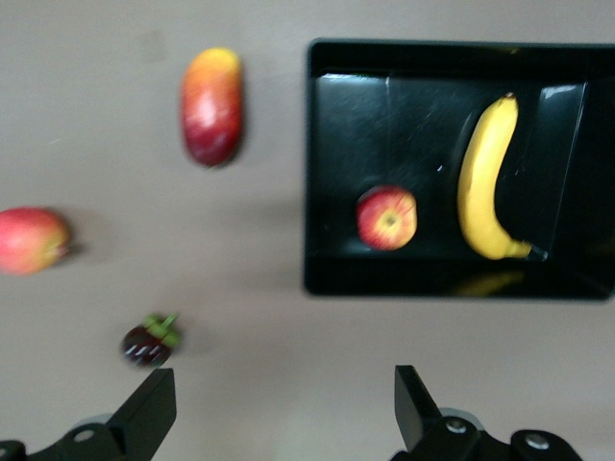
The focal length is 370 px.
Of the small dark fruit seen at (x=149, y=342) and the spot at (x=372, y=366), the more remote from the camera is the spot at (x=372, y=366).
From the lens, the spot at (x=216, y=243) is about 47 cm away.
Going straight from the spot at (x=216, y=243) to the spot at (x=342, y=307) covers 18 cm.
The distance from the spot at (x=173, y=263) to the small dark fruit seen at (x=149, y=342) is 10 cm.
